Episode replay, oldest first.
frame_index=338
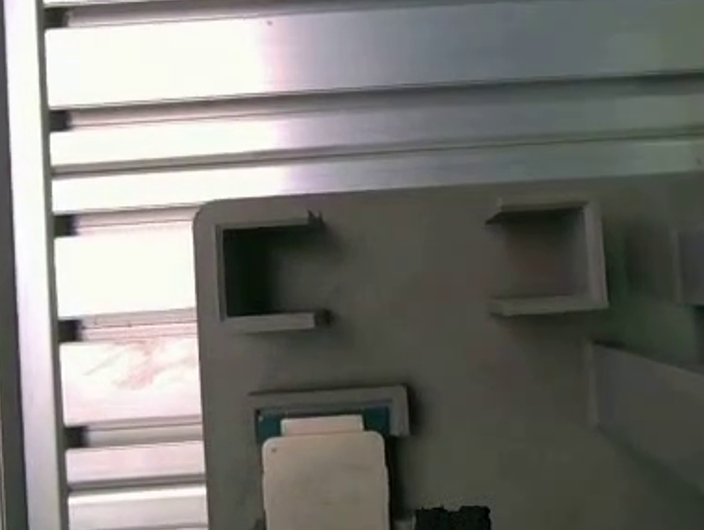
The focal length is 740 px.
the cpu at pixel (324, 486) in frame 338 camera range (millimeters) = 257
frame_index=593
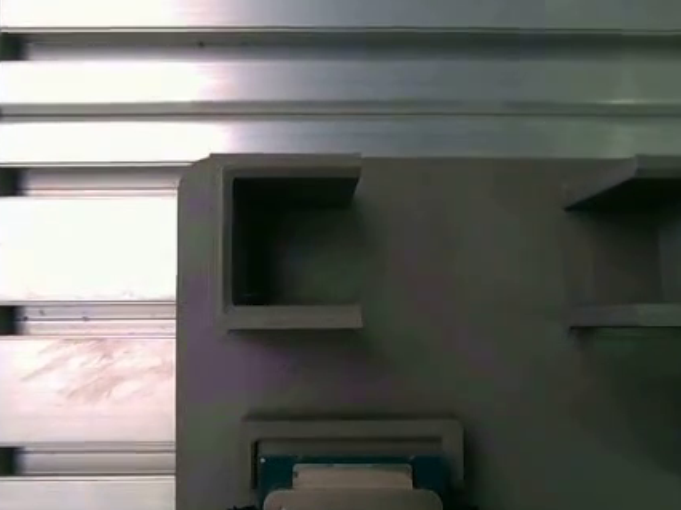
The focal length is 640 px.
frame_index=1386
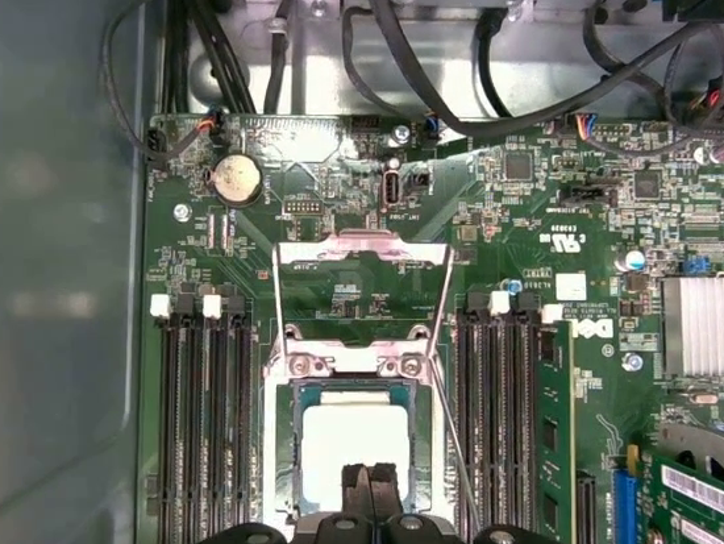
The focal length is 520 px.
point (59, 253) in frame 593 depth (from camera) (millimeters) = 178
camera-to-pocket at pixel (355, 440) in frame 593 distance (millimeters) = 160
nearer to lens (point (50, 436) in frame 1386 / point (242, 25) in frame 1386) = point (50, 436) in frame 1386
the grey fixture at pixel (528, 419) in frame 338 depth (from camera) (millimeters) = 269
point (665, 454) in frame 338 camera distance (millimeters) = 191
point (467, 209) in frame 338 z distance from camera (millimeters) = 271
